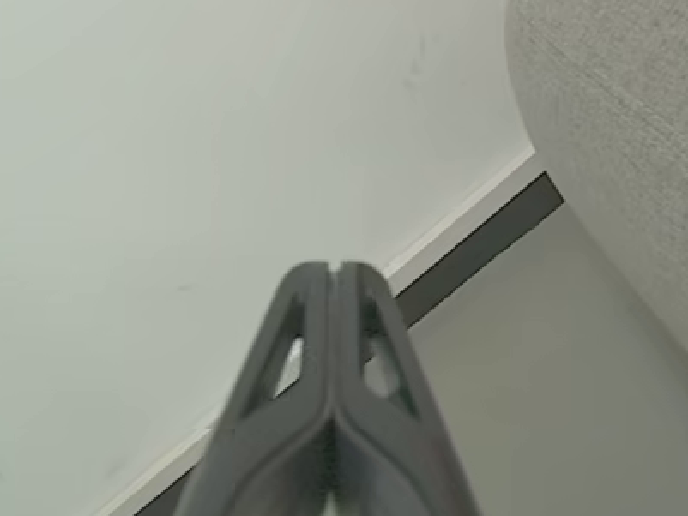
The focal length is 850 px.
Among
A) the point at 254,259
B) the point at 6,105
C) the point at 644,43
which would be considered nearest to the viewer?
the point at 644,43

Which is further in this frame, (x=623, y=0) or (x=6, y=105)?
(x=6, y=105)

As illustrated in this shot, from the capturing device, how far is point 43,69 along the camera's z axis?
63.9 centimetres

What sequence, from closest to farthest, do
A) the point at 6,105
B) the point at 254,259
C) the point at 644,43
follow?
1. the point at 644,43
2. the point at 6,105
3. the point at 254,259

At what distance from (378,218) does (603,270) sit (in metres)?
0.205

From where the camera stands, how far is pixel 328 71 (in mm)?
684

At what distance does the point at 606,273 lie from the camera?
28.32 inches

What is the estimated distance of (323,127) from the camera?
0.711 metres

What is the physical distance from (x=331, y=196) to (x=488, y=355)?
20.4 cm

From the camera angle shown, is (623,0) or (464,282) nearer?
(623,0)

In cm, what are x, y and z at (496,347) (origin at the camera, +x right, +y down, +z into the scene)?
(13.8, 8.2, 76.0)

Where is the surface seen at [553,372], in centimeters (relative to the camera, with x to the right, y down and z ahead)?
(17.4, 9.7, 69.8)

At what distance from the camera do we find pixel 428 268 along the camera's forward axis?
2.600ft

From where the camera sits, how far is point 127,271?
0.752 m

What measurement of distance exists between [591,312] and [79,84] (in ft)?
1.514

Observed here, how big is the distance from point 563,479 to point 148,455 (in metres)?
0.445

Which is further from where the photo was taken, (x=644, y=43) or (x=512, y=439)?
(x=512, y=439)

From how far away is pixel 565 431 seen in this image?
0.660m

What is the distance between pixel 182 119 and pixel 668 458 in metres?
0.455

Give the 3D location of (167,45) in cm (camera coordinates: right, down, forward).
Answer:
(-14.0, -16.7, 64.8)

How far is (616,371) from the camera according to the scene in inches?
25.92

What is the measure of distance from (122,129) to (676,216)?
1.640ft

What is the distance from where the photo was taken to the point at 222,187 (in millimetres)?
724
